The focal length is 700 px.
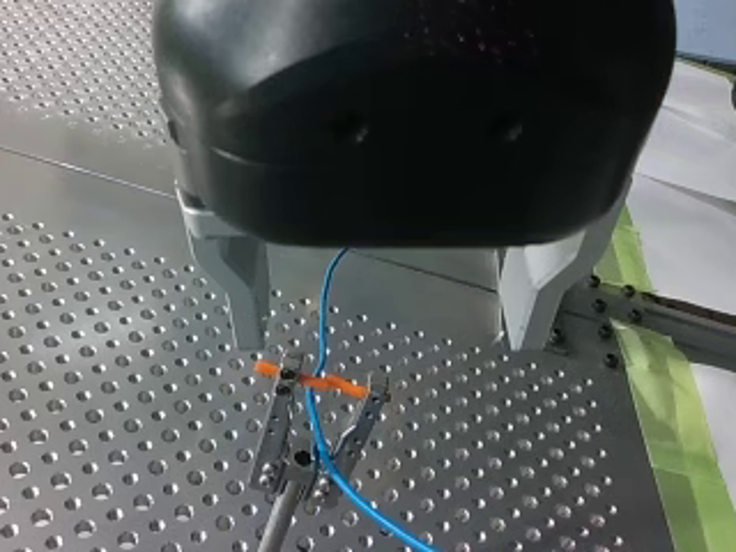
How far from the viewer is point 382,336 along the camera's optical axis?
1.506 feet

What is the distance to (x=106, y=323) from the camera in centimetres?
40.4

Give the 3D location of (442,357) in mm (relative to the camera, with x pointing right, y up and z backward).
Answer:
(49, -54, -461)

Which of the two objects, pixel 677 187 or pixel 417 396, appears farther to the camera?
pixel 677 187

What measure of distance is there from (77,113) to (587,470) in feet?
1.506

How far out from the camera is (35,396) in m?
0.354

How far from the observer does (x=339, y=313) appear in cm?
46.4

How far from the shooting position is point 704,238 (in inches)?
26.93

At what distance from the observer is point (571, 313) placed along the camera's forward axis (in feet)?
1.754

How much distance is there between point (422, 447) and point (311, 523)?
8.5 centimetres

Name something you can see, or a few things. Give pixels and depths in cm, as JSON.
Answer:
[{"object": "orange-tabbed clip", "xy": [274, 424], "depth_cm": 21.5}]

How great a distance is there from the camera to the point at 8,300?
0.396 metres

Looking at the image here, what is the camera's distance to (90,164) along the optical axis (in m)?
0.511

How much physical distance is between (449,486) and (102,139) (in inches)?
14.50

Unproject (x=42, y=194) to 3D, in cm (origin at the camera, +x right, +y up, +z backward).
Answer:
(-22.2, 5.6, -47.2)

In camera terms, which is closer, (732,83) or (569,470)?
(569,470)

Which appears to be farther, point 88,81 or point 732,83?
point 732,83

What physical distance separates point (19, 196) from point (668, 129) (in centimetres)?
74.6
